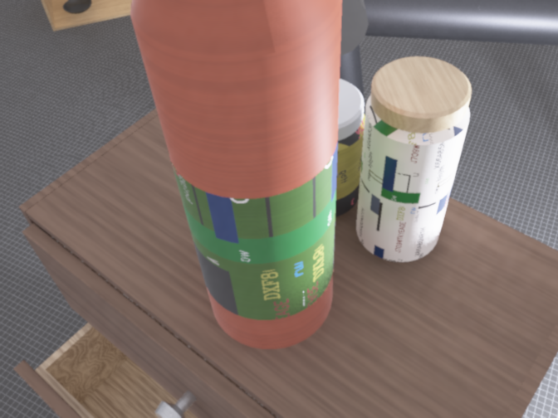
How far would I have to move to get from the jar at 410,155 to the surface at 74,104 in a straight line?
Looks like 130.6 centimeters.
How far would I have to move to get from the surface at 200,102 to the surface at 267,311 in a straight line?
Looks like 16.1 centimeters.
How far would I have to move to get from the surface at 464,117 to the surface at 309,143 in a straight line?
Looks like 13.0 centimeters.
